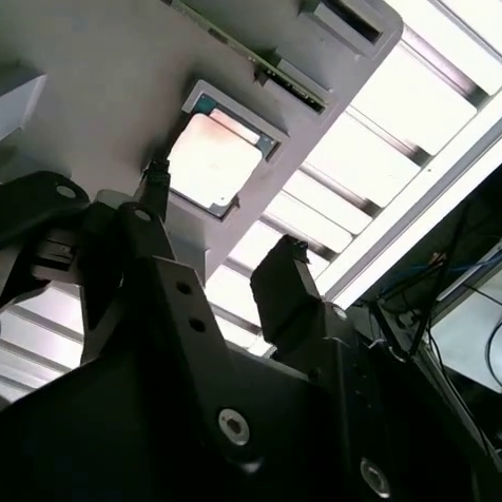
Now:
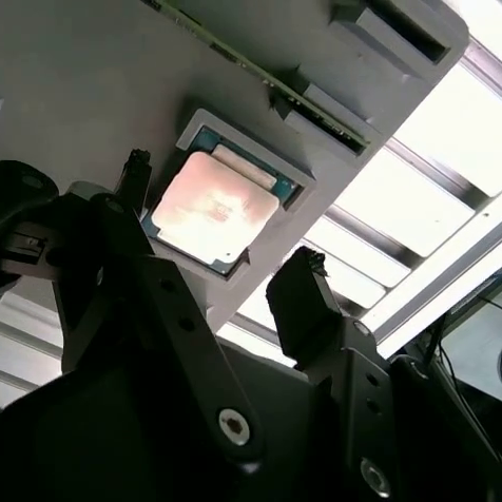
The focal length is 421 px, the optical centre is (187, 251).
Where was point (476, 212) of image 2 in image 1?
[421, 168]
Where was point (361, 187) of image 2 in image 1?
[328, 146]
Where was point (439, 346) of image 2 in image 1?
[428, 332]
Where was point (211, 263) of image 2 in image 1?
[209, 207]
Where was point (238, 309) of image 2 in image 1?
[230, 253]
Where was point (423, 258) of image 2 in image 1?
[381, 208]
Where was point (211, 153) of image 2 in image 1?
[209, 115]
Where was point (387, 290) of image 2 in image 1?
[353, 237]
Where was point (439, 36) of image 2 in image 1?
[374, 23]
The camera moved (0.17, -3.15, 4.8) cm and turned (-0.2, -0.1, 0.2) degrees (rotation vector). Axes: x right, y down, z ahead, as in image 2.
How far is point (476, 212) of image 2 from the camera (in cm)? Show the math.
In image 1: (421, 168)
Lens distortion: small
Without the rotation = (421, 168) rotated by (0.2, 0.1, -0.2) degrees = (422, 166)
Disparity in x = 422 − 476 = -54 px
Pixels from centre = 422 − 187 = 235 px
Depth = (focal length × move right − pixels from centre × move ahead) / disparity = (421 × 0.17 − 235 × 4.8) / (-54) = (71.57 − 1128) / (-54) = -1056.43 / (-54) = 19.6 cm
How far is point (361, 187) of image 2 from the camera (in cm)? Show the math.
In image 1: (328, 146)
Lens distortion: small
Without the rotation = (328, 146) rotated by (0.2, 0.1, -0.2) degrees = (329, 144)
Disparity in y = 144 − 187 = -43 px
Pixels from centre = 144 − 251 = -107 px
Depth = (focal length × move down − pixels from centre × move ahead) / disparity = (421 × (-3.15) − (-107) × 4.8) / (-43) = (-1326.15 − (-513.6)) / (-43) = -812.55 / (-43) = 18.9 cm
